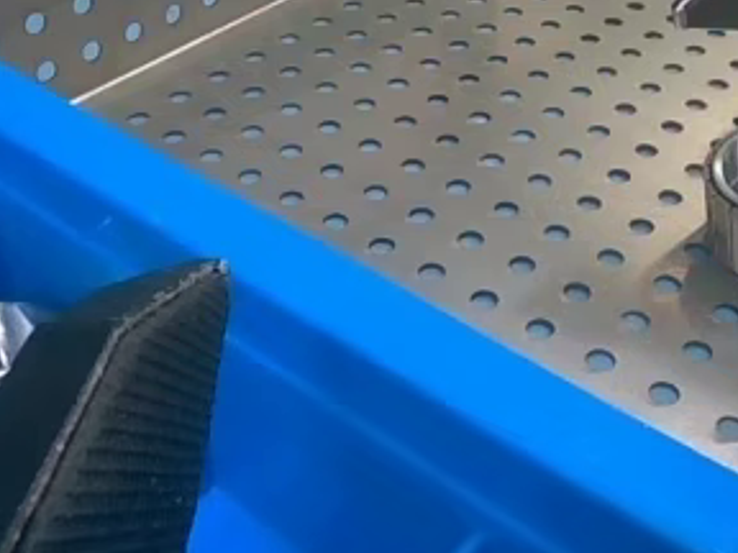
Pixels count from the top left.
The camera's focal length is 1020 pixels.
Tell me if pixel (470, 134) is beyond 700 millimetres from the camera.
No

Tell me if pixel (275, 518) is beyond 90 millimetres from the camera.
Yes

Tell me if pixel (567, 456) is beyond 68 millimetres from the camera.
Yes

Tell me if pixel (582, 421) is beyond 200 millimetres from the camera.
No

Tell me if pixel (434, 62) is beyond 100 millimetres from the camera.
Yes

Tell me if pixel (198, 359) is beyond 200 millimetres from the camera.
No

